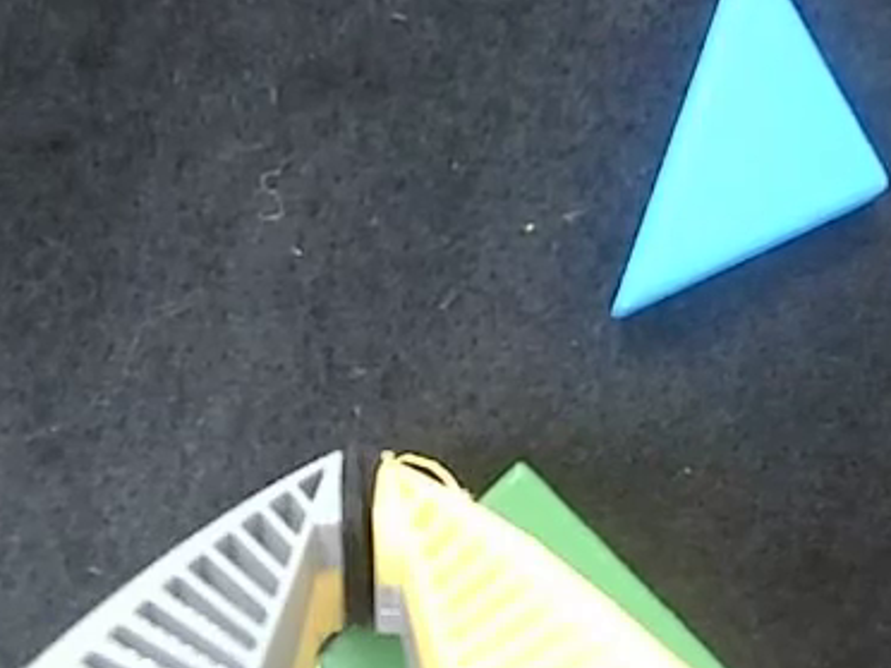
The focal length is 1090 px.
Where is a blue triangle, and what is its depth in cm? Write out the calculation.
Pixel: (770, 156)
Edges: (675, 124), (878, 195)
Apparent size = √((878 − 675)² + (195 − 124)²) = 215 px
Physical size ≈ 2.4 cm
Depth = focal length × physical size / apparent size = 1090 × 2.4 / 215 = 12.2 cm
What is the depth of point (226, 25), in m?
0.139
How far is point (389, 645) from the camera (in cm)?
12.2
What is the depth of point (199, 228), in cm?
13.7
